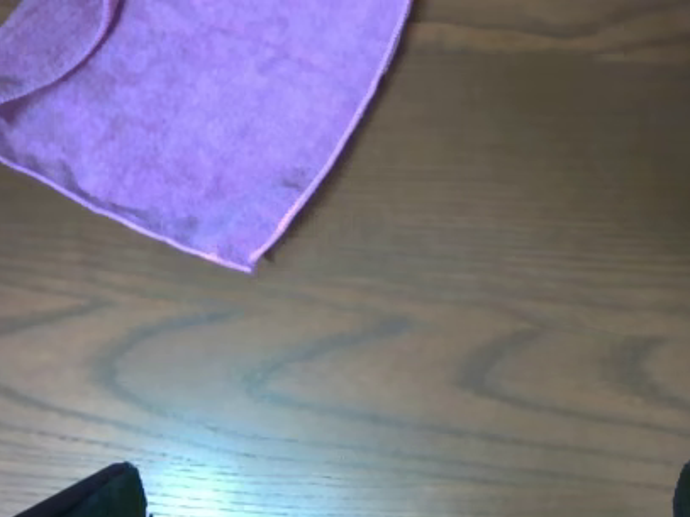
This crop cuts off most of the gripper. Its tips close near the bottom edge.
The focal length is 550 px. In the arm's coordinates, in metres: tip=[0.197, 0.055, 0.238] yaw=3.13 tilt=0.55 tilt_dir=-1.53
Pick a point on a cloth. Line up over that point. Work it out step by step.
Cloth: pixel (175, 107)
Where the gripper would land: (415, 406)
Error right in the picture ≈ -0.159 m
Error up in the picture ≈ 0.194 m
Picture right, in the arm's axes = (cos(yaw), sin(yaw)) = (cos(3.13), sin(3.13)) = (-1.000, 0.012)
Picture up, in the arm's axes = (-sin(yaw), cos(yaw)) = (-0.012, -1.000)
Move = error right × picture right + error up × picture up = -0.159 × (-1.000, 0.012) + 0.194 × (-0.012, -1.000) = (0.157, -0.196) m
New position = tip + move = (0.197, 0.055) + (0.157, -0.196) = (0.354, -0.141) m
Length of the move = √(0.157² + (-0.196)²) = 0.251 m
Lined up before moving (within 0.02 m)? 0.251 ≥ 0.02, so no
